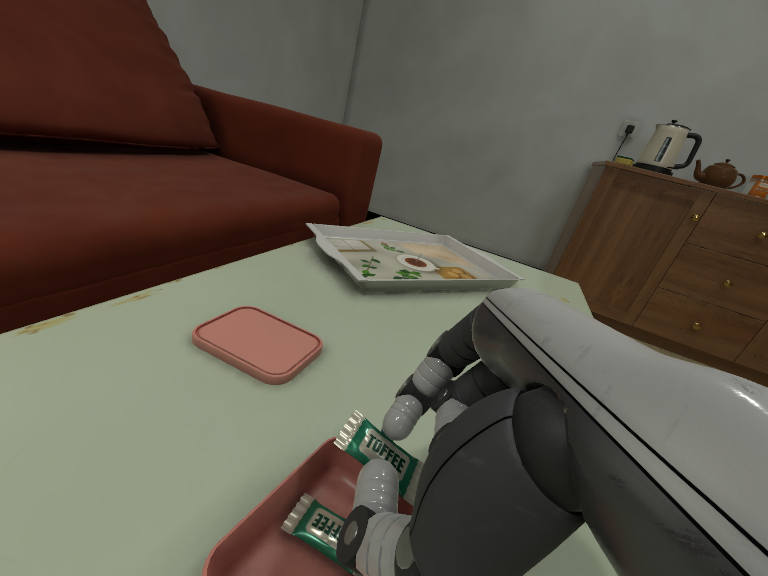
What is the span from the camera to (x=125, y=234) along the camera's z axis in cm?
46.0

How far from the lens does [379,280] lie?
0.54 meters

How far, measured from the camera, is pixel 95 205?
1.596 feet

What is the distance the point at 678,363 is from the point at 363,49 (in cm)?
273.8

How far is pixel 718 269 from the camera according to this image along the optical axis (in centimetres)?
159.0

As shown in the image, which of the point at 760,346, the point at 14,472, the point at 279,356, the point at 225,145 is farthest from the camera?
the point at 760,346

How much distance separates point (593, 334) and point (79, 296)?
552 mm

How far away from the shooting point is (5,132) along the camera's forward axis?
1.983 ft

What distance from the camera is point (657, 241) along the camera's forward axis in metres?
1.65

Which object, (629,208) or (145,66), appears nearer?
(145,66)

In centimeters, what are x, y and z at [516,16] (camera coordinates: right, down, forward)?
(74.9, -153.5, 192.1)

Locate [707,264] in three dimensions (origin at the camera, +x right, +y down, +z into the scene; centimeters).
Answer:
(152.3, -11.1, 160.0)

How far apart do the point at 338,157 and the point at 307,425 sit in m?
0.84

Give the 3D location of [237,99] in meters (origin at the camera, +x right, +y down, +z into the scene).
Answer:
(-0.452, -0.581, 1.048)

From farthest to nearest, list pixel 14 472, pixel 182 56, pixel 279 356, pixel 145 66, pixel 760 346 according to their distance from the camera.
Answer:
pixel 760 346 > pixel 182 56 > pixel 145 66 > pixel 279 356 > pixel 14 472

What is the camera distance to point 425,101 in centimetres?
223.2

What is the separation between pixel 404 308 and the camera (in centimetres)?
53.6

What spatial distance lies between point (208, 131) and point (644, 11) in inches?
85.96

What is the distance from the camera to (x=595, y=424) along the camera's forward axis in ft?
0.26

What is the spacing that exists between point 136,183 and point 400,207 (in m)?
2.02

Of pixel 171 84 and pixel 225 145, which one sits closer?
pixel 171 84

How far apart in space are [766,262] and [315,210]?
1995 mm

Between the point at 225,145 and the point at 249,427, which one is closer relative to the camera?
the point at 249,427
